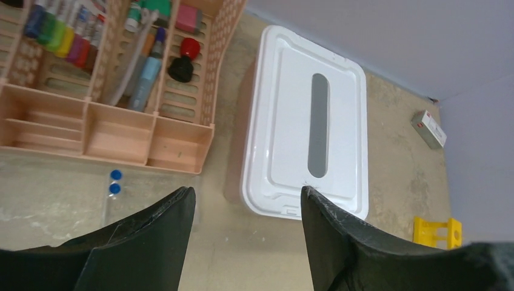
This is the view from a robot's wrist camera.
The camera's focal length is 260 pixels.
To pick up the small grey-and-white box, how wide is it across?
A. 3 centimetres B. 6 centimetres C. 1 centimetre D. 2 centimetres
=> B. 6 centimetres
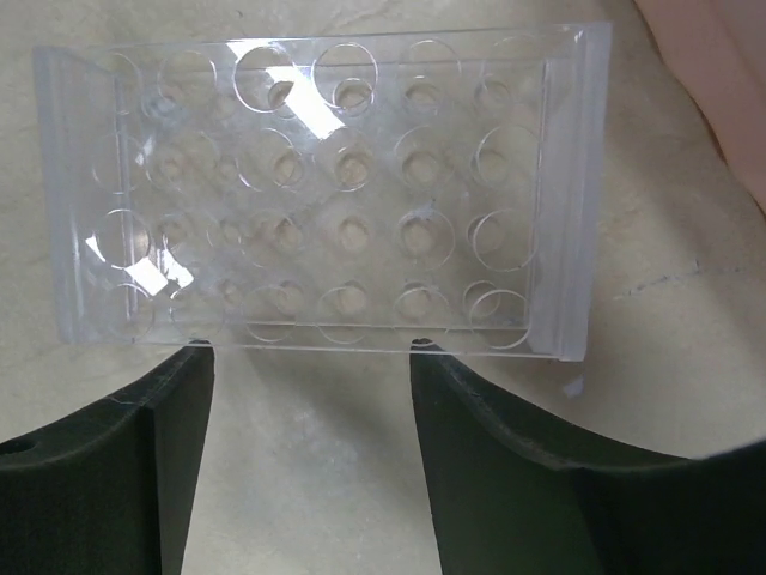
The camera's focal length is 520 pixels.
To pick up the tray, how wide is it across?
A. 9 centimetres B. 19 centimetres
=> A. 9 centimetres
